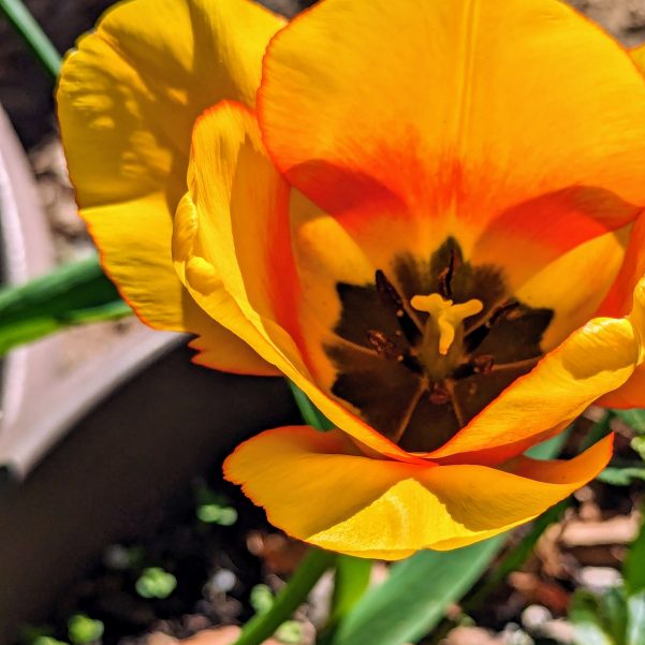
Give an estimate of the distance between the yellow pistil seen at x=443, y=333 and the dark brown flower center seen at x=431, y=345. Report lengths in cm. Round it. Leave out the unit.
1
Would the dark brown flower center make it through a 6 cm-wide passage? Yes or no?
yes
